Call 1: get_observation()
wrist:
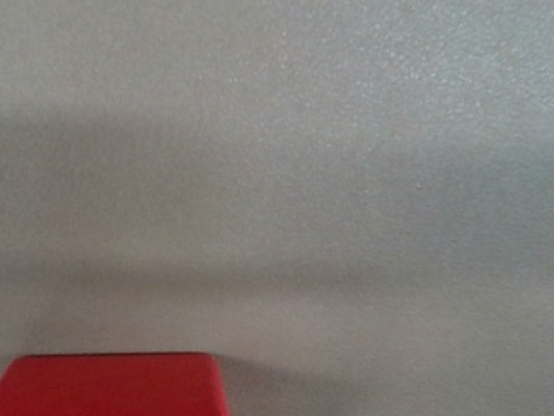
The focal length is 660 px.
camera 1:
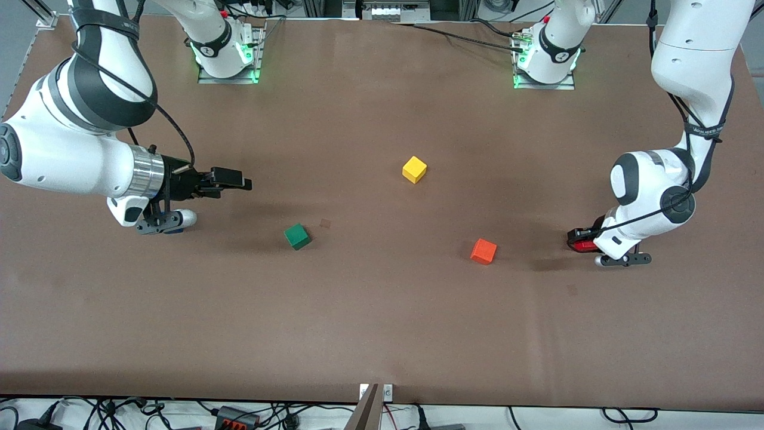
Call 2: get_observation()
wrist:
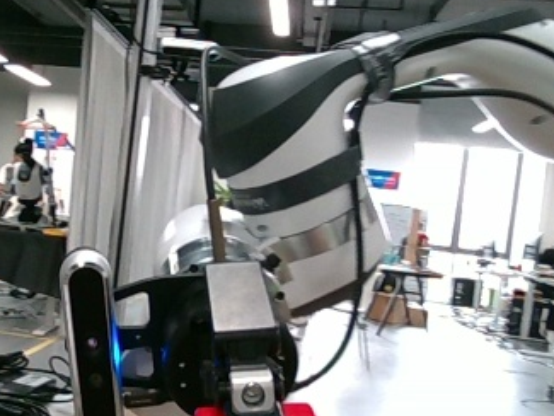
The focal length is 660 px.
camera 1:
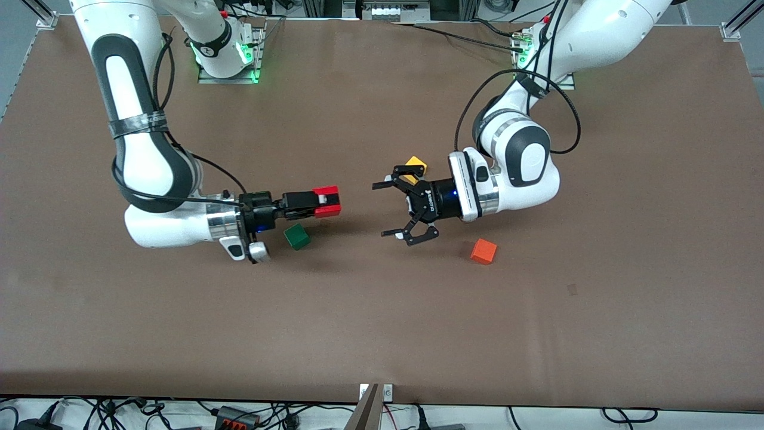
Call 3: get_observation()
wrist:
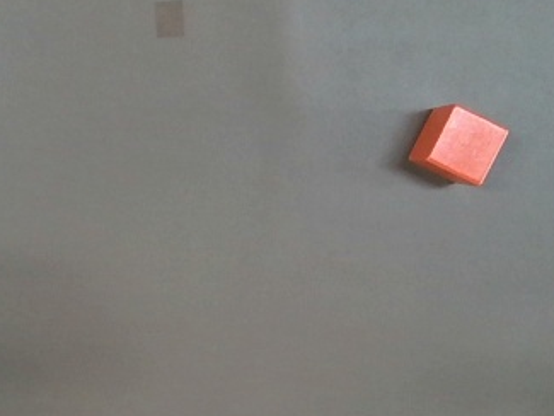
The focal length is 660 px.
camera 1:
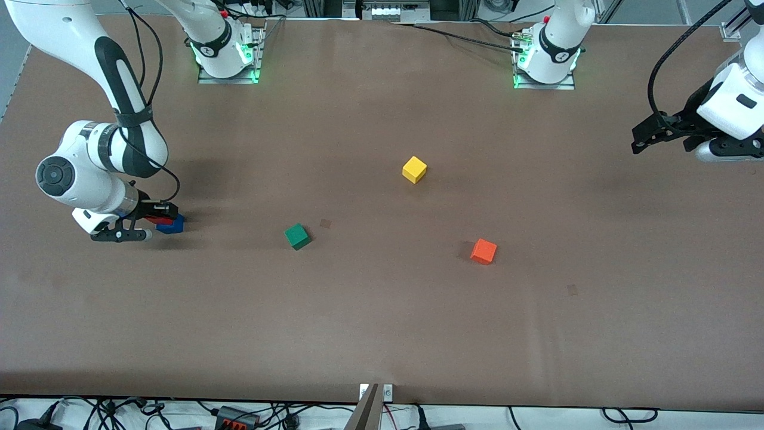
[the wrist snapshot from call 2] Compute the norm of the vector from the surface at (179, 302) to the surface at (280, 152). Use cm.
13.3 centimeters
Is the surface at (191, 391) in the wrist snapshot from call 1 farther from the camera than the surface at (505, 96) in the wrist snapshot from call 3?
nope
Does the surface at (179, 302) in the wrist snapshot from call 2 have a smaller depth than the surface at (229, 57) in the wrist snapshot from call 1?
nope
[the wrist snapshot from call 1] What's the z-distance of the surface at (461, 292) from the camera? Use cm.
16.5 centimeters
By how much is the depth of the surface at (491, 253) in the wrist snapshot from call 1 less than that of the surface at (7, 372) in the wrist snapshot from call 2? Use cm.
117.8 centimeters
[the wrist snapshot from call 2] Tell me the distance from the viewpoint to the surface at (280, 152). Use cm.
47.6 centimeters
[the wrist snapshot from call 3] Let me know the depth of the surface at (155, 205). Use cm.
56.4 centimeters
